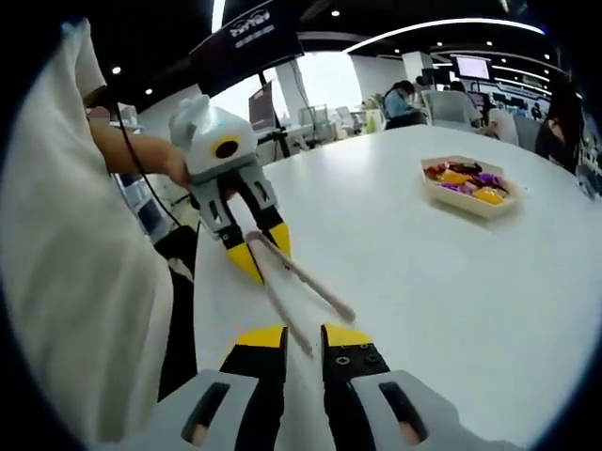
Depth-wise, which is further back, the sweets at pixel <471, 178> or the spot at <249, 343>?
The sweets at pixel <471, 178>.
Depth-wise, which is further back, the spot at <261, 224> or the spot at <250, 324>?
The spot at <261, 224>.
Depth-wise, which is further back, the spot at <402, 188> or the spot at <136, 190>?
The spot at <136, 190>.
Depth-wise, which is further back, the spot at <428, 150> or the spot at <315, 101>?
The spot at <315, 101>.
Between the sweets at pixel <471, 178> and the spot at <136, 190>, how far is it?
302.6 centimetres.
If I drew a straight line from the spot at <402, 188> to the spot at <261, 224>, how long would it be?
25.1 centimetres.
